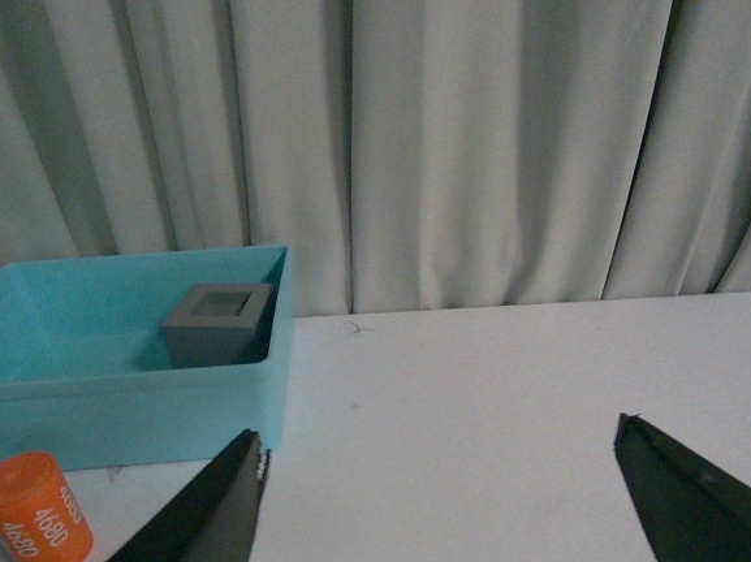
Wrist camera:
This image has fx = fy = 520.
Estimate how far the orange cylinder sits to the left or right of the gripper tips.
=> 22.8 centimetres left
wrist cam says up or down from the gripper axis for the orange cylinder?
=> Down
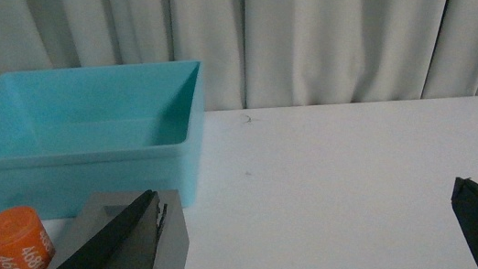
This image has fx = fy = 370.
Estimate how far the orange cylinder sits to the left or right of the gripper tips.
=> 22.7 centimetres left
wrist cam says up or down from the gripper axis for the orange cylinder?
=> Down
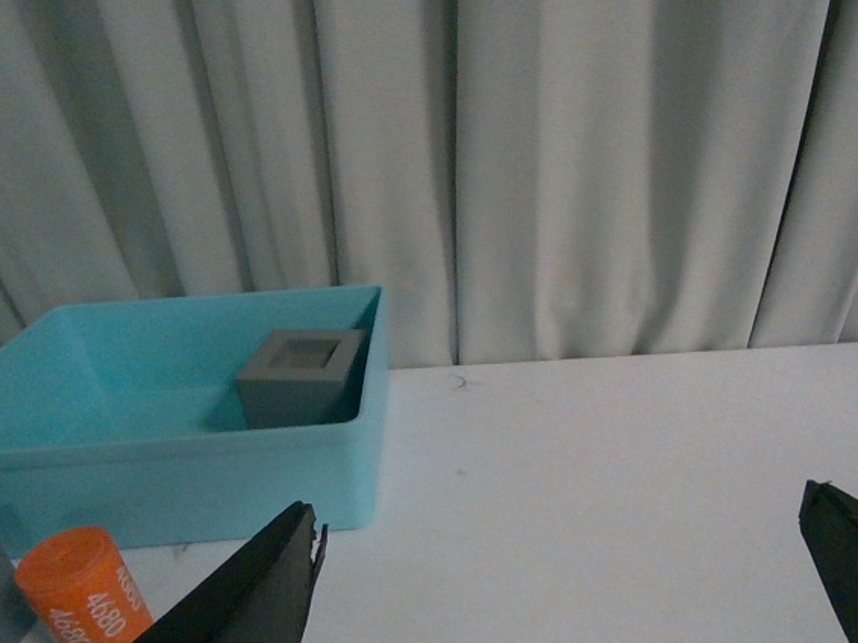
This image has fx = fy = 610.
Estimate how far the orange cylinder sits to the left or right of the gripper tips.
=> 22.7 centimetres left
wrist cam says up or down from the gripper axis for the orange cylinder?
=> Down
